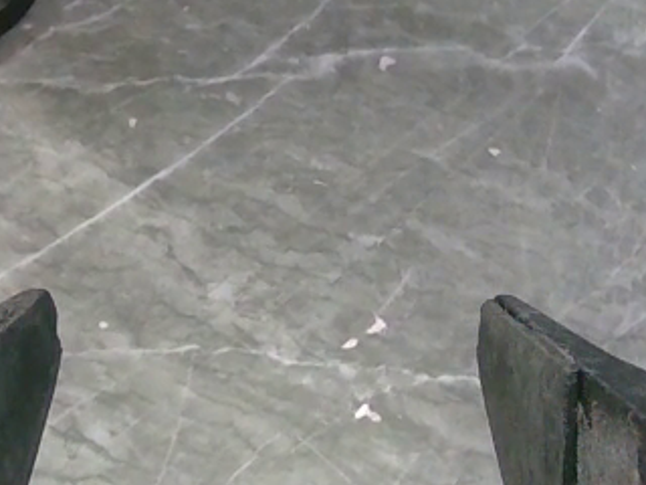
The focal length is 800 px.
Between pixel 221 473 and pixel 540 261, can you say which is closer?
pixel 221 473

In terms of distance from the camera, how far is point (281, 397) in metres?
0.374

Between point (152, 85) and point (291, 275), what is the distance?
0.422ft

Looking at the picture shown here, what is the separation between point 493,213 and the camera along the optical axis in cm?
41.1

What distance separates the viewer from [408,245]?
15.85 inches

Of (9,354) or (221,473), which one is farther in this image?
(221,473)

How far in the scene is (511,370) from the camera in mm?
133

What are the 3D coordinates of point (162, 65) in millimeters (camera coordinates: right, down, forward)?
(-87, -96, 425)

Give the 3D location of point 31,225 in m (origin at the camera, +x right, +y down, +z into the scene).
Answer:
(-0.146, -0.009, 0.391)

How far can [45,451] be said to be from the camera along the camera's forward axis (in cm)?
35.8

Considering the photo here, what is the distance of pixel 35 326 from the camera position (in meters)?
0.134

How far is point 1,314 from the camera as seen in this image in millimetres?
126

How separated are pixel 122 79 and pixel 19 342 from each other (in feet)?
1.042

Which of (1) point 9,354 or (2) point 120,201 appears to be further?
(2) point 120,201

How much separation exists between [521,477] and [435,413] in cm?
25.4

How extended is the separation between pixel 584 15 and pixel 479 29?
6.3 centimetres

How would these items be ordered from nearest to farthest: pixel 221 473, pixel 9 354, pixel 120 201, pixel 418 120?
pixel 9 354
pixel 221 473
pixel 120 201
pixel 418 120

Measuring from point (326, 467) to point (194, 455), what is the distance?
60 mm

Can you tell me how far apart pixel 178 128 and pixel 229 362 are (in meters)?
0.126

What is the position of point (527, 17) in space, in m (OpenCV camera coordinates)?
(0.117, -0.128, 0.451)

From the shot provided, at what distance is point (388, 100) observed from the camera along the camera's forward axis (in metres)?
0.428

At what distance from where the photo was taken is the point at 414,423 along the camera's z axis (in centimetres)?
37.5

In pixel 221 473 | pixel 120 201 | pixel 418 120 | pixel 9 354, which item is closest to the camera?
pixel 9 354
